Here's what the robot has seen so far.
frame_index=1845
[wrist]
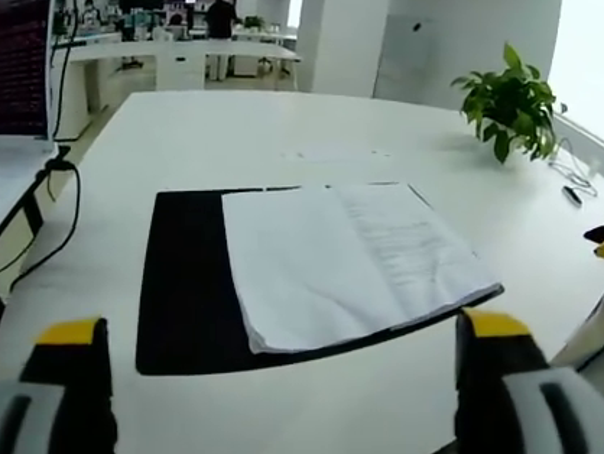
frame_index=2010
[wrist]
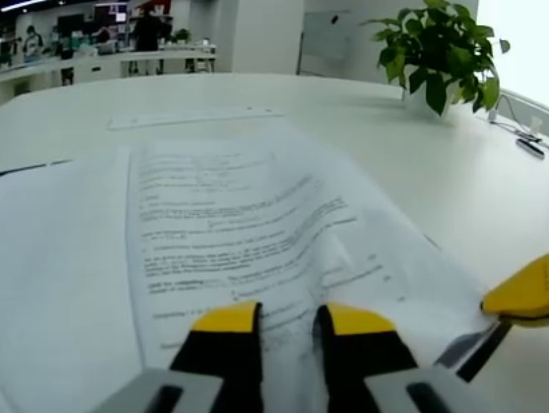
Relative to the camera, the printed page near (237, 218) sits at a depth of 183 mm.
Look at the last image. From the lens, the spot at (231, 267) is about 145 mm away.
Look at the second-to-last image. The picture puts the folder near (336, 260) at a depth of 402 mm.
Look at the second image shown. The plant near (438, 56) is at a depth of 516 mm.
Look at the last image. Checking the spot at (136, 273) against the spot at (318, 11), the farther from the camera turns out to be the spot at (318, 11).
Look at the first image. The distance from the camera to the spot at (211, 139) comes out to 667 mm.
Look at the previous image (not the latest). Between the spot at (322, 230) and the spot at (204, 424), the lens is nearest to the spot at (204, 424).
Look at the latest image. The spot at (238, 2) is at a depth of 2104 mm.
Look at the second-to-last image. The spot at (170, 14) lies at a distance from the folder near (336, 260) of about 4952 mm.
